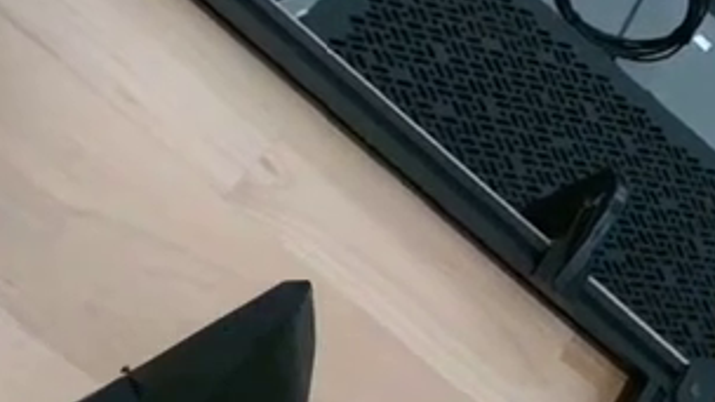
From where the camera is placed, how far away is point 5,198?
355 mm

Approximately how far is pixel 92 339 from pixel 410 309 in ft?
0.48

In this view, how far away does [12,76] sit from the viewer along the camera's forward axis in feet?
1.20

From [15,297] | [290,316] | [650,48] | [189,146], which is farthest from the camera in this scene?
[650,48]

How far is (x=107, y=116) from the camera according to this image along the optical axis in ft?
1.22

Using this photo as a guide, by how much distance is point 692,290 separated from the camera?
757 mm

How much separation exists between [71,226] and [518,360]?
22.8cm

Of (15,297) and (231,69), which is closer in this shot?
(15,297)

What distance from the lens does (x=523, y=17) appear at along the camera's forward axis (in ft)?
2.58

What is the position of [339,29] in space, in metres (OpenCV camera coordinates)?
(-0.015, -0.161, 0.724)

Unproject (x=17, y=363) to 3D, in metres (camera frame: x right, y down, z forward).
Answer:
(-0.142, 0.068, 0.343)

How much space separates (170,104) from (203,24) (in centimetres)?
4.6

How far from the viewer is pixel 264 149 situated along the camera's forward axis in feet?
1.28

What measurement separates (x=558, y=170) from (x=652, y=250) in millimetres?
129

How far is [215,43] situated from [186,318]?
136mm

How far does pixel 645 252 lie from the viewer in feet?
2.47

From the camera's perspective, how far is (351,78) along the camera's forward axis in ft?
1.28

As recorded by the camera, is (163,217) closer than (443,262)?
Yes

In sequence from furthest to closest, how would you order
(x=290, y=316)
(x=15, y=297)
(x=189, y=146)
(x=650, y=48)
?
1. (x=650, y=48)
2. (x=189, y=146)
3. (x=15, y=297)
4. (x=290, y=316)

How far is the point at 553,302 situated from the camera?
410 mm

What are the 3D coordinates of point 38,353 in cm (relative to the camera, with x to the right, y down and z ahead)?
(-13.4, 6.5, 34.5)

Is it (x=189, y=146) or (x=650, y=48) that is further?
(x=650, y=48)

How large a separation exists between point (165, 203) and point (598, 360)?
0.791ft
